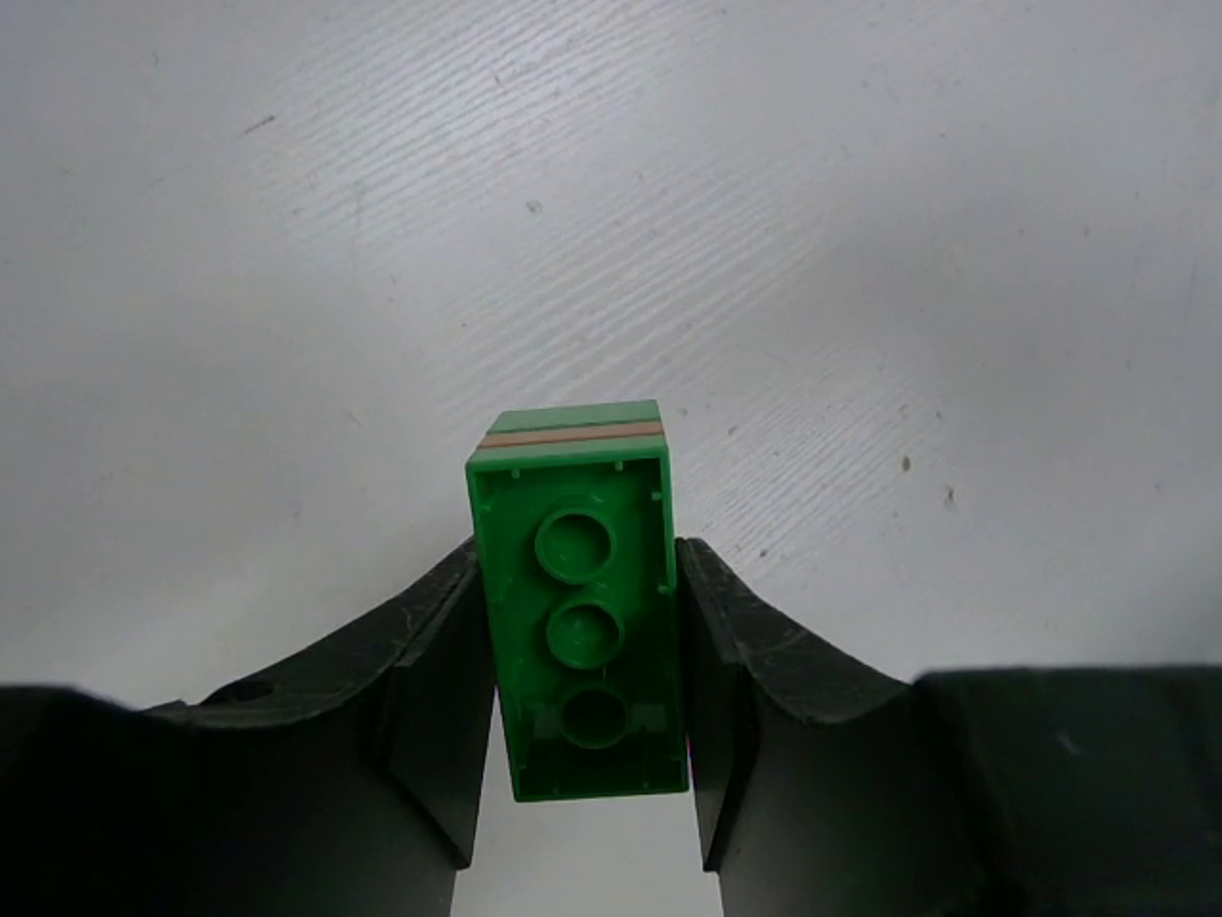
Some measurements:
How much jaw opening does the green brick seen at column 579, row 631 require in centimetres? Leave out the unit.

3.2

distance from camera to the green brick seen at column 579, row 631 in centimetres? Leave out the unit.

12.9

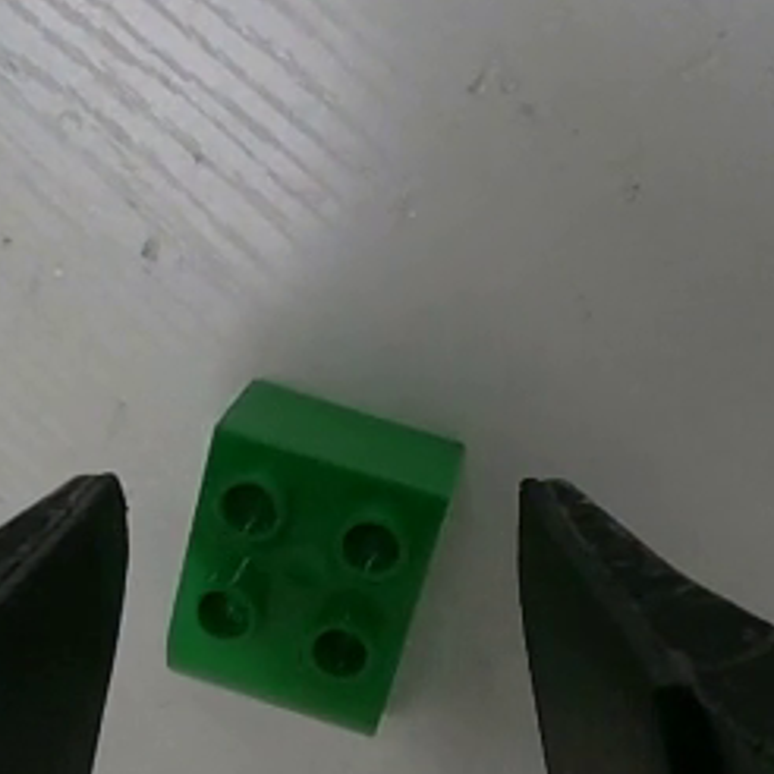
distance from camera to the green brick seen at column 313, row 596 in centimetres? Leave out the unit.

16.4

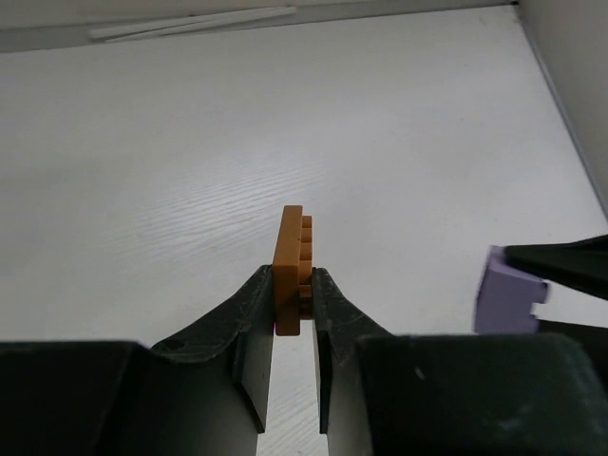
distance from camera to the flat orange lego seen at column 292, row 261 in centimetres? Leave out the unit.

13.7

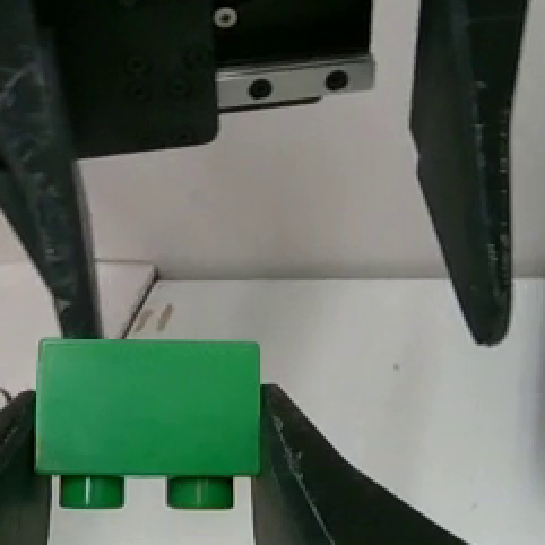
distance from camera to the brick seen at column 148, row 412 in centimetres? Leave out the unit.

12.6

